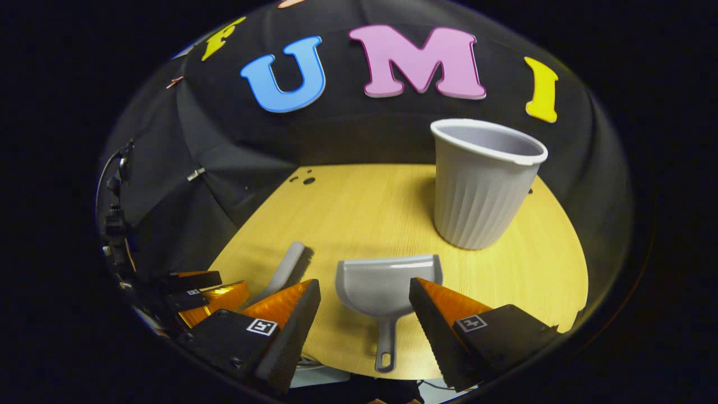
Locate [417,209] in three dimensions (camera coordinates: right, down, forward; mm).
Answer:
(146, 9, 439)

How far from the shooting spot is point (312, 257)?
0.374 meters

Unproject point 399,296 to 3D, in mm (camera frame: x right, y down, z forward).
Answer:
(68, 176, 268)

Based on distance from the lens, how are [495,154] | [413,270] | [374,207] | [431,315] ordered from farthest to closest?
[374,207]
[413,270]
[495,154]
[431,315]

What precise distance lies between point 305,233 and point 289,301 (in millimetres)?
346

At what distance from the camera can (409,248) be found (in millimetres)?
354

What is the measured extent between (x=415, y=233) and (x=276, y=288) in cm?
31.1

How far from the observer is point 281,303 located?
0.320 ft

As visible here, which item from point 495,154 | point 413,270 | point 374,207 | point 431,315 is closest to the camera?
point 431,315

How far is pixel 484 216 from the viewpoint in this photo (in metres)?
0.239

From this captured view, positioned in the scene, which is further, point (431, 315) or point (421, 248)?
point (421, 248)

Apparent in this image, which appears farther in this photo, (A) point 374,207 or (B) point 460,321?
(A) point 374,207

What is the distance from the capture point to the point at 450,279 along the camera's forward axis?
0.277 meters

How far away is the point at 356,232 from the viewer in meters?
0.417

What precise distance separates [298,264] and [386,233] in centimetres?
21.4

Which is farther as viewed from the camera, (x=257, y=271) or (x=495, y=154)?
(x=257, y=271)

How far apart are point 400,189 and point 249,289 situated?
19.68 inches

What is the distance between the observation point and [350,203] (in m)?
0.500

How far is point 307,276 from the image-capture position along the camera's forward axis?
0.336 metres

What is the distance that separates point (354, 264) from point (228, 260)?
383mm

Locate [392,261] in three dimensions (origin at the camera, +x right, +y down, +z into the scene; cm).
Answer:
(6.0, 11.6, 31.4)

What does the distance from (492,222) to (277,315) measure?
1.042ft

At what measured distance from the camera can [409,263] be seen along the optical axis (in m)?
0.310
